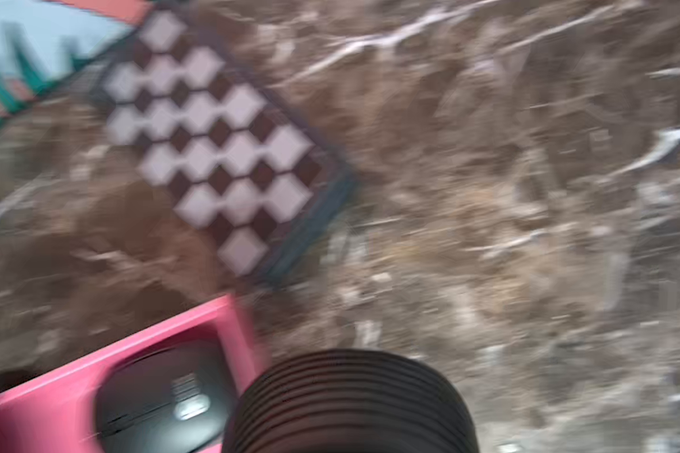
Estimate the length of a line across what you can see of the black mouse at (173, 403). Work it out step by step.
Real size ~ 8.1 cm
Endpoints: (97, 432), (233, 381)
Size in the image = sqrt((233 - 97)**2 + (432 - 381)**2) = 145 px
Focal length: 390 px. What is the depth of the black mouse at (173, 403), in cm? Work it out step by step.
Depth = focal length * real size / size in the image = 390 * 8.1 / 145 = 21.8 cm
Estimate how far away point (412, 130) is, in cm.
33.2
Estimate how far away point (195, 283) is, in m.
0.369
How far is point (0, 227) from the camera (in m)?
0.431
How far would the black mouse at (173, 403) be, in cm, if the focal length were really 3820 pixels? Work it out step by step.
Depth = focal length * real size / size in the image = 3820 * 8.1 / 145 = 213.4 cm
